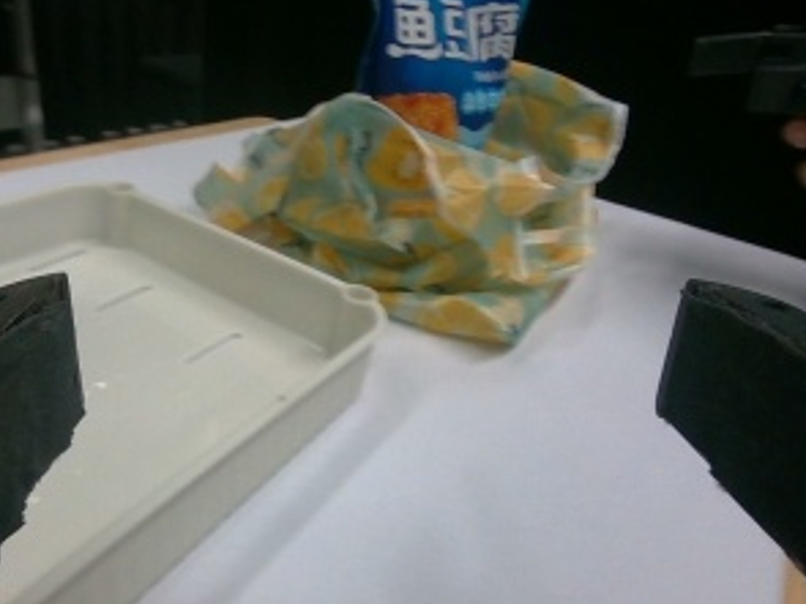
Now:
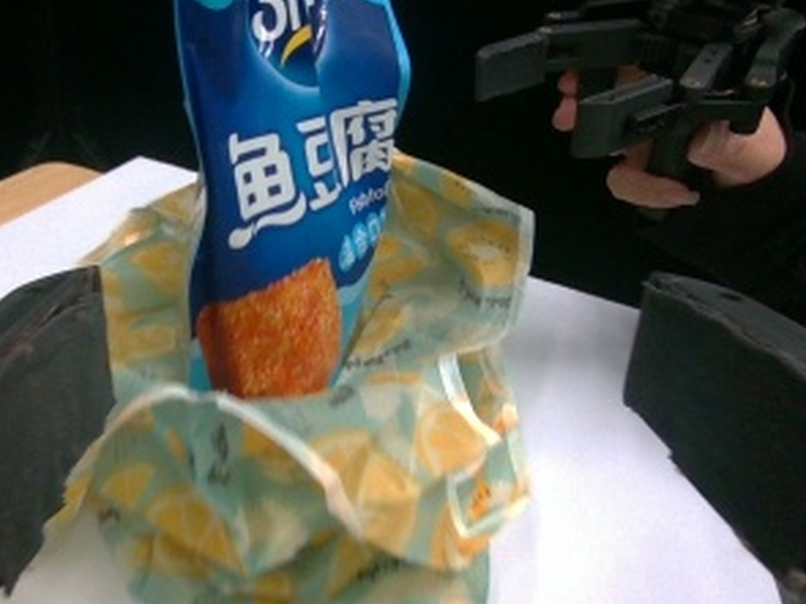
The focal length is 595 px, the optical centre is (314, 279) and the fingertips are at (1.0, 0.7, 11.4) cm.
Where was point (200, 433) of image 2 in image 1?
[358, 127]
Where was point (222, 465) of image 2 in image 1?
[366, 153]
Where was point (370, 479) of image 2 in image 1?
[455, 176]
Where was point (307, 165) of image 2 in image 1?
[445, 26]
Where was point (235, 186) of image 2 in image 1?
[396, 20]
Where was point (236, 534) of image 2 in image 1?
[367, 206]
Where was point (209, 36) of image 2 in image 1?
out of view
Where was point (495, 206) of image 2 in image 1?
[595, 101]
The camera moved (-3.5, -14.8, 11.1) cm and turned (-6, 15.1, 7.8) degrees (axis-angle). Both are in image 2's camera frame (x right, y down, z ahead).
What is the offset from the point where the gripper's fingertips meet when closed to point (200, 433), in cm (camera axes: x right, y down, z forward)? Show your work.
Match in image 1: (358, 127)
Lens distortion: small
Corrected for the turn = (358, 127) rotated by (6, -15.1, -7.8) degrees = (172, 61)
Parallax in y = 61 − 433 = -372 px
Pixels from centre = 61 − 279 = -218 px
Depth = (focal length × move down − pixels from centre × move ahead) / parallax = (595 × (-14.8) − (-218) × 11.1) / (-372) = (-8806 − (-2419.8)) / (-372) = -6386.2 / (-372) = 17.2 cm
Right of the camera = (x − centre x) × depth / focal length = (200 − 314) × 17.2 / 595 = -3.3 cm
Down from the camera = (y − centre y) × depth / focal length = (433 − 279) × 17.2 / 595 = 4.5 cm
From the fingertips = (right, down, depth) − fingertips = (-3.3, 4.5, 17.2) − (1.0, 0.7, 11.4) = (-4.3, 3.8, 5.8) cm
Between the fingers? no
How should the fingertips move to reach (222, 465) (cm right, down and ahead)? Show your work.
Match in image 1: (366, 153)
Lens distortion: small
Corrected for the turn = (366, 153) rotated by (6, -15.1, -7.8) degrees = (185, 88)
Parallax in y = 88 − 465 = -377 px
Pixels from centre = 88 − 279 = -191 px
Depth = (focal length × move down − pixels from centre × move ahead) / parallax = (595 × (-14.8) − (-191) × 11.1) / (-377) = (-8806 − (-2120.1)) / (-377) = -6685.9 / (-377) = 17.7 cm
Right of the camera = (x − centre x) × depth / focal length = (222 − 314) × 17.7 / 595 = -2.7 cm
Down from the camera = (y − centre y) × depth / focal length = (465 − 279) × 17.7 / 595 = 5.5 cm
From the fingertips = (right, down, depth) − fingertips = (-2.7, 5.5, 17.7) − (1.0, 0.7, 11.4) = (-3.7, 4.8, 6.3) cm
Between the fingers? no
